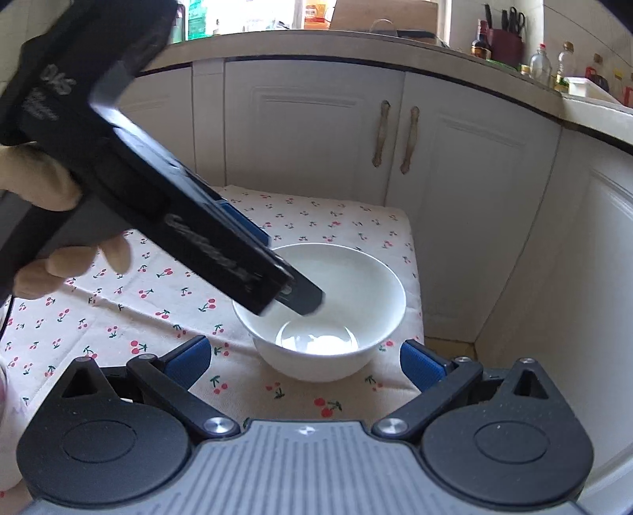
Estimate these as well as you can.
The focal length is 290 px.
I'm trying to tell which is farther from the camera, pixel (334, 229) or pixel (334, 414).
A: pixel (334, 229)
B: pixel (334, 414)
A
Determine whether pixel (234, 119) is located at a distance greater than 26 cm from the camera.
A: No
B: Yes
B
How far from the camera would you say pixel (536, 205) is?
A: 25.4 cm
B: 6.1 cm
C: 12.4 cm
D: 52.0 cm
D
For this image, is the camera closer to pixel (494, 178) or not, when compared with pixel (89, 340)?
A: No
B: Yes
A
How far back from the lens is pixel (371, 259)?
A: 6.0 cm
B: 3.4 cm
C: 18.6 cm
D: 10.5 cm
C
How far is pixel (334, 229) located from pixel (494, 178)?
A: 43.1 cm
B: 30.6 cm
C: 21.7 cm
A
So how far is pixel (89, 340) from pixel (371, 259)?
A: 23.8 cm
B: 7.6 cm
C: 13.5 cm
A
